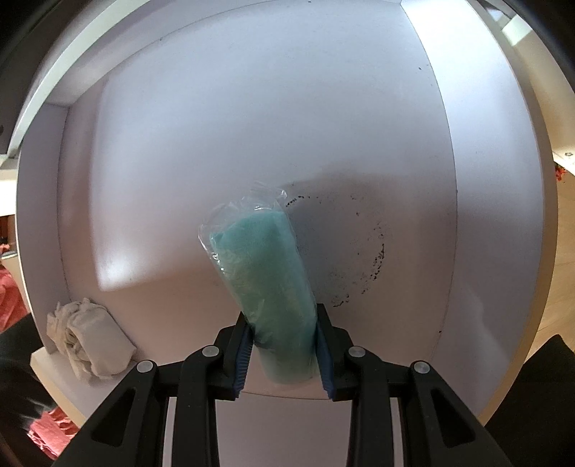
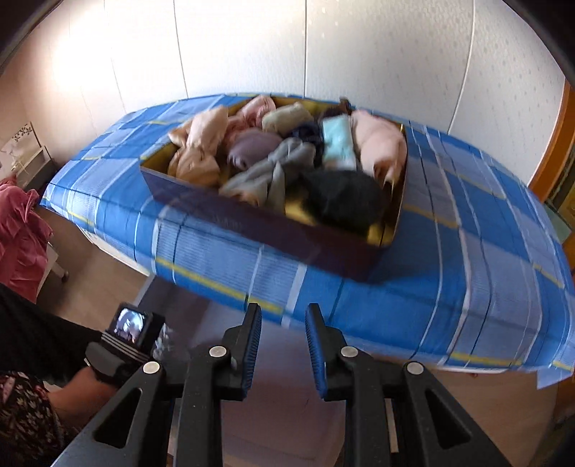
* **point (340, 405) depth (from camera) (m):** 0.324
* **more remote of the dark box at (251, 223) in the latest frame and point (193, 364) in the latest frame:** dark box at (251, 223) in the latest frame
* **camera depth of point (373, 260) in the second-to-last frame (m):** 0.127
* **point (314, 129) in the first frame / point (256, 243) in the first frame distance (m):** 0.081
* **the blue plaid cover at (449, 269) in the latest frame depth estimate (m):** 0.189
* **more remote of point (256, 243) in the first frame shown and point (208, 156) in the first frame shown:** point (208, 156) in the first frame shown
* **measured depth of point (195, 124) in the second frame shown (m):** 0.233
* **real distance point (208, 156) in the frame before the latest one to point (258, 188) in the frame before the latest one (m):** 0.043
